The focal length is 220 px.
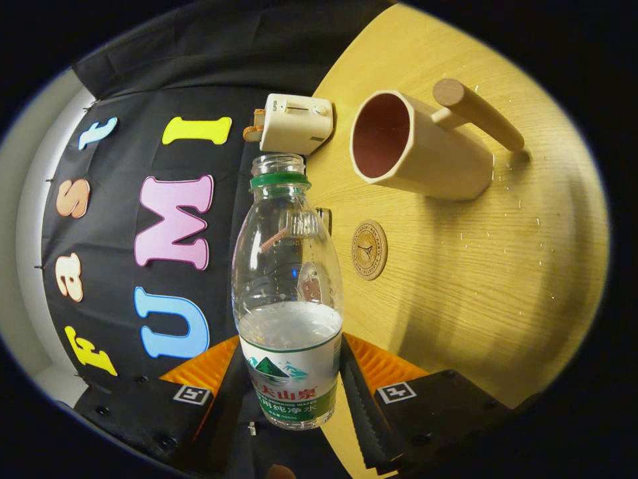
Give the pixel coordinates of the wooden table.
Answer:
[497, 279]

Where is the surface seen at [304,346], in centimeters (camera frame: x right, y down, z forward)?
(-0.6, 5.8, 9.2)

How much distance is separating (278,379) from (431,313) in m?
0.161

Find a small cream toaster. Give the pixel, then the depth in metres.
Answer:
(294, 123), 0.397 metres

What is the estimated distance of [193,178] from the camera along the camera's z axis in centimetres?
65.0

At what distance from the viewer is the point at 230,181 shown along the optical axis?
684 mm

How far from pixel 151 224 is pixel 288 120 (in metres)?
0.598

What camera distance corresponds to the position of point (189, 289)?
2.002ft

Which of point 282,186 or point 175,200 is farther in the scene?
point 175,200

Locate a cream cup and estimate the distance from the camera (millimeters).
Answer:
[417,143], 87 millimeters

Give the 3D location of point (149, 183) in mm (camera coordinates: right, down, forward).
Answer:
(-609, -246, 597)

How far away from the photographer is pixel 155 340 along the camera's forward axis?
1.798ft

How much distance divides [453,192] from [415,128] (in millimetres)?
74

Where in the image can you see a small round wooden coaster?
(369, 249)

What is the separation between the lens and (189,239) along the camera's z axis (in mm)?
627

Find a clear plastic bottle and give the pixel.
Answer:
(287,293)

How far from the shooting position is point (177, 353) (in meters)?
0.568

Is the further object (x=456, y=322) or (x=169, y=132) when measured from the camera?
(x=169, y=132)

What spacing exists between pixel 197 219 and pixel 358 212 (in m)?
0.551

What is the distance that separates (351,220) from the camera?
36.7 cm

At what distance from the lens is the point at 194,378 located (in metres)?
0.070
